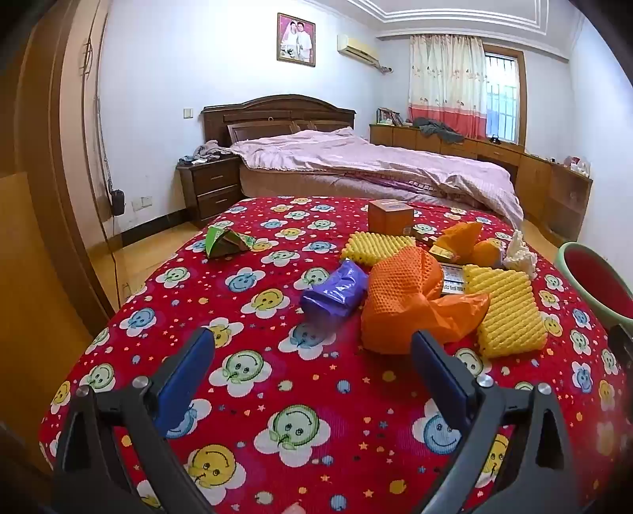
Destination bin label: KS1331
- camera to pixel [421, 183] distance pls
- 95.7 cm.
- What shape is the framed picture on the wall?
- Rectangular
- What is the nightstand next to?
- The nightstand is next to the bed.
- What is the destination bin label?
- KS1331
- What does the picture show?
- A gripper reaches over a red flower-patterned cloth holding various small items, in a bedroom with a bed and wooden cabinets.
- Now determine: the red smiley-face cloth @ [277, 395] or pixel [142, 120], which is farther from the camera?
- Pixel [142, 120].
